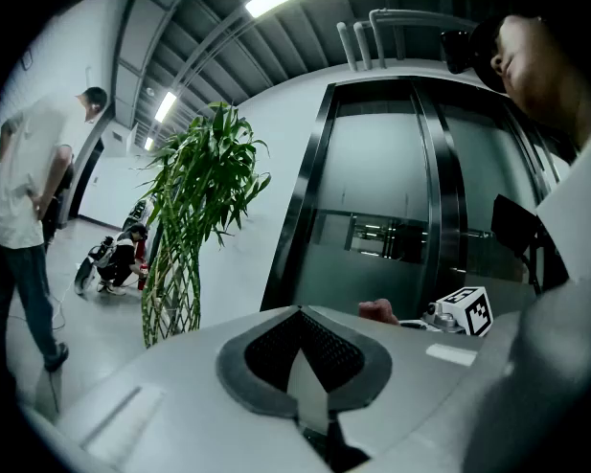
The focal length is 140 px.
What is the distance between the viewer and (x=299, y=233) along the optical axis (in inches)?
27.78

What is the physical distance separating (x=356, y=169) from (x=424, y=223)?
45.1 cm

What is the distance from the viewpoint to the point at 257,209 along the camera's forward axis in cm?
92.4

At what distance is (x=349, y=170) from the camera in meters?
0.75

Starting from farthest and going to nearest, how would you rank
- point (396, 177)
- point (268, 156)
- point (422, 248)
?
point (268, 156) > point (396, 177) > point (422, 248)

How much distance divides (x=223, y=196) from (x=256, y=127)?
45.46 inches

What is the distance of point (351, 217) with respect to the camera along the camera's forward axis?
68.6cm

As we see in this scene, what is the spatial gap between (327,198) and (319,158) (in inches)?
9.72

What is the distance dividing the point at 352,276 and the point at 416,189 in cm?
53.5

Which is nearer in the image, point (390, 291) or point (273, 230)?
point (390, 291)

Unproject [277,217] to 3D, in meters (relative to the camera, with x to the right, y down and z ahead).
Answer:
(-0.105, -0.108, 0.825)

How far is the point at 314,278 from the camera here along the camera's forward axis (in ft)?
2.24

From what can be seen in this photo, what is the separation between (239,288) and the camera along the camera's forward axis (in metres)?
0.82

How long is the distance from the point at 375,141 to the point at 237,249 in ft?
3.64

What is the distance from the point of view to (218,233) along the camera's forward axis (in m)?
0.80

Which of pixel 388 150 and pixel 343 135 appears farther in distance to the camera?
pixel 343 135

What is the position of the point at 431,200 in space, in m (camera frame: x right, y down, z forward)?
(0.643, -0.171, 0.518)

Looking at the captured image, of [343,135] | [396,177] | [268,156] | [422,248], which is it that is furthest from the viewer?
[268,156]

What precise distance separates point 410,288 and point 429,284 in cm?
8.7

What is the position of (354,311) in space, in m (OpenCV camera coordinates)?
(0.258, 0.330, 0.562)

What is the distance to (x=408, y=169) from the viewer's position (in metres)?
0.59

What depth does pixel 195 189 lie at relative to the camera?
53.4 cm
